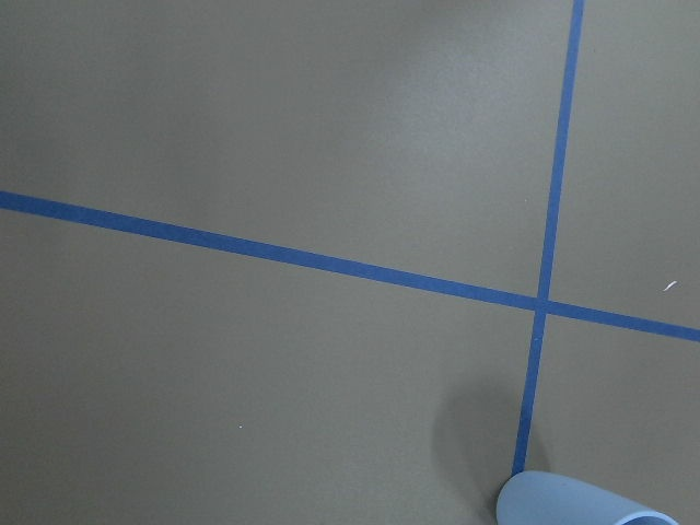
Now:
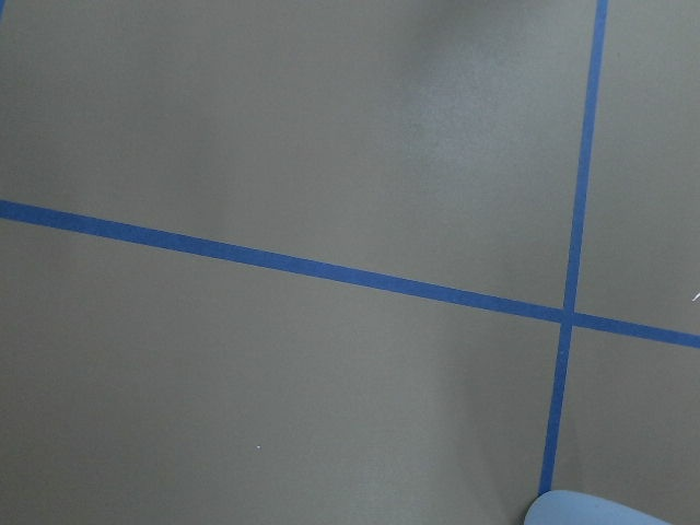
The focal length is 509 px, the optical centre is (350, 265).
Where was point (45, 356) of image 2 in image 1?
[36, 338]
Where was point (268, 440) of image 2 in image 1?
[250, 420]
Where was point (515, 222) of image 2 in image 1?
[491, 213]
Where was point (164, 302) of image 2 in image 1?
[150, 288]
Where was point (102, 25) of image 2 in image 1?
[90, 22]
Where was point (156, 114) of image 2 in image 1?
[143, 107]
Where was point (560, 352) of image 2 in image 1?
[534, 339]
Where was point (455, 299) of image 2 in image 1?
[432, 287]
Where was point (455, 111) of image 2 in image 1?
[433, 105]
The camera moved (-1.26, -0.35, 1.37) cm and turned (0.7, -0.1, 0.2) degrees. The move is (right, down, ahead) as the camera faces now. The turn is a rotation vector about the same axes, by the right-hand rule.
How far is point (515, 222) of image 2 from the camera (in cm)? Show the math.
In image 1: (491, 213)
Lens distortion: small
With the camera's turn undone = (491, 213) rotated by (-0.7, 0.1, -0.2) degrees = (492, 219)
Parallax in x = 492 - 515 = -23 px
Pixels from centre = 492 - 350 = 142 px
Depth = (focal length * move right - pixels from centre * move ahead) / parallax = (509 * (-1.26) - 142 * 1.37) / (-23) = (-641.34 - 194.54) / (-23) = -835.88 / (-23) = 36.3 cm
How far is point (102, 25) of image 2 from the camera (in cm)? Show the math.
In image 1: (90, 22)
Lens distortion: small
With the camera's turn undone = (90, 22) rotated by (-0.7, 0.1, -0.2) degrees = (92, 31)
Parallax in x = 92 - 102 = -10 px
Pixels from centre = 92 - 350 = -258 px
Depth = (focal length * move right - pixels from centre * move ahead) / parallax = (509 * (-1.26) - (-258) * 1.37) / (-10) = (-641.34 - (-353.46)) / (-10) = -287.88 / (-10) = 28.8 cm
